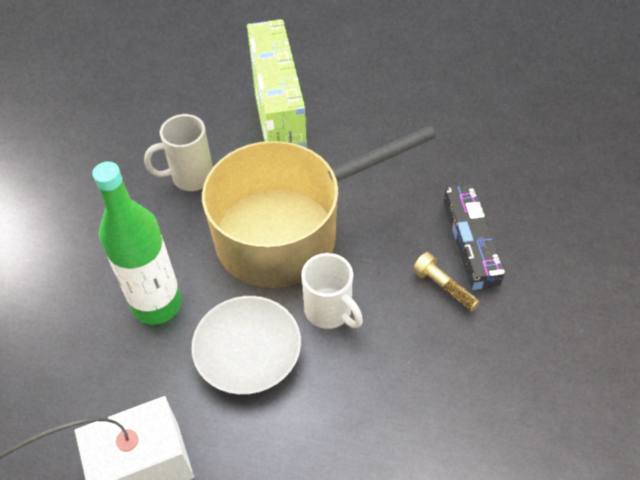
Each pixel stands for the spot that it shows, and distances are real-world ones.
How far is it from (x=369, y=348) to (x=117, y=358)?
36.4cm

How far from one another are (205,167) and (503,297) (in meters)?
0.52

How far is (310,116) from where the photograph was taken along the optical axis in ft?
4.37

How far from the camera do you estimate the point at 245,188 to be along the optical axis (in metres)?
1.20

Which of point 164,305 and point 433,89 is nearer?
point 164,305

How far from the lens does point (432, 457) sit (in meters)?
0.96

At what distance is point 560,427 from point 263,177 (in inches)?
23.14

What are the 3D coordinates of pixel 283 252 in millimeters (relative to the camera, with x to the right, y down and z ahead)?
(-52, 18, 1041)

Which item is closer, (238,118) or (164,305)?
(164,305)

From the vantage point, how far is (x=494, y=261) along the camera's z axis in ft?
3.60

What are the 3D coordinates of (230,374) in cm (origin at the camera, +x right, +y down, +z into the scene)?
(-12.6, 19.0, 103.2)

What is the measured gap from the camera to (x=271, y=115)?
111.0 centimetres

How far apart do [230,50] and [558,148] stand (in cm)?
65.1

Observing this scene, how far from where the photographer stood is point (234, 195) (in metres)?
1.20

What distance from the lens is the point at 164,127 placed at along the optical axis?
1.18m

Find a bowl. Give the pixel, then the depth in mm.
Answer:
(246, 344), 1059 mm

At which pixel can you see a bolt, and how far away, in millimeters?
(443, 280), 1090 millimeters

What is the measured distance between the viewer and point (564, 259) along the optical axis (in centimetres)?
114.1
